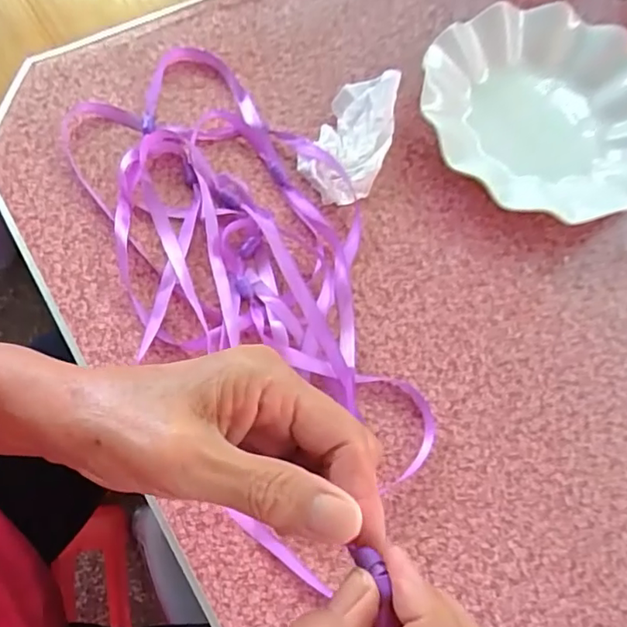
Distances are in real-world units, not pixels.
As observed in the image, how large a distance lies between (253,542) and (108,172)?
0.274 metres

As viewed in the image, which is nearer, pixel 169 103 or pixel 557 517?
pixel 557 517

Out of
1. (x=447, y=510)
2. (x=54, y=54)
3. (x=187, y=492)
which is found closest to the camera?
(x=187, y=492)

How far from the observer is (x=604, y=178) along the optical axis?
463 mm

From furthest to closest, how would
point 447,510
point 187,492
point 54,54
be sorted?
point 54,54 > point 447,510 > point 187,492

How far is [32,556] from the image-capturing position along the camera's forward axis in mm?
376

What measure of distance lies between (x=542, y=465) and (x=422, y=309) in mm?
126

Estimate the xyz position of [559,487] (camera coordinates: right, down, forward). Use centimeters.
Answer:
(15.1, 11.3, 37.4)

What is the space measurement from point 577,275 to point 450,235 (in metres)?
0.092

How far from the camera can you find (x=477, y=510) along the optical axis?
35.7 centimetres

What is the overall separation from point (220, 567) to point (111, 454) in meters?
0.156

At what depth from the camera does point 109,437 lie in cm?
18.6

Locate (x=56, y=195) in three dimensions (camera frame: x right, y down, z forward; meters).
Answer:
(-0.182, -0.082, 0.388)

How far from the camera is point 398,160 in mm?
453

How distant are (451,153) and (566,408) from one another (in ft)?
0.621

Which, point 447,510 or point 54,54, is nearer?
point 447,510

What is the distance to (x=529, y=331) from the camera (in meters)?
0.418

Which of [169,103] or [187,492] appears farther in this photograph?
[169,103]

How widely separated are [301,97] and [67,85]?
6.92 inches

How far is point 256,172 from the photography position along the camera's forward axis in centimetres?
42.9

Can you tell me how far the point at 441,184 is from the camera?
0.453 meters

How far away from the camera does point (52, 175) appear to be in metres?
0.394

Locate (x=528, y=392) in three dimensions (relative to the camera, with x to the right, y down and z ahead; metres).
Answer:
(0.137, 0.056, 0.399)
